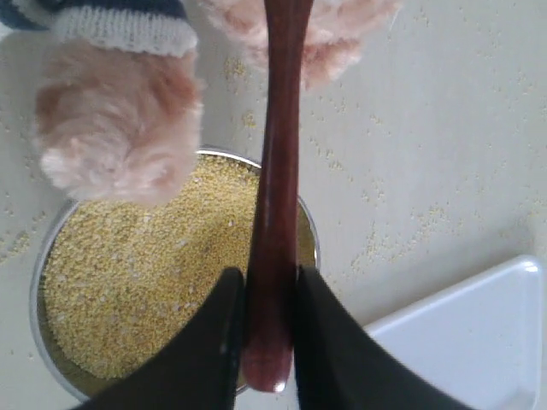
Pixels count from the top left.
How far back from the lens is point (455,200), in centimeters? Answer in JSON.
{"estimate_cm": 35.4}
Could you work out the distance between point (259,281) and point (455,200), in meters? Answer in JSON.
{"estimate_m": 0.292}
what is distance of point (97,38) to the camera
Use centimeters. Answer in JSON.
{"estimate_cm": 12.3}
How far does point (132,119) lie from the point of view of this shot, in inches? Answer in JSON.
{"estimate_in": 4.4}
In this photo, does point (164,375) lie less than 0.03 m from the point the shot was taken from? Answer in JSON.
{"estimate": false}
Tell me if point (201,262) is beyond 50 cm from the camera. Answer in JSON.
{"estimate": false}
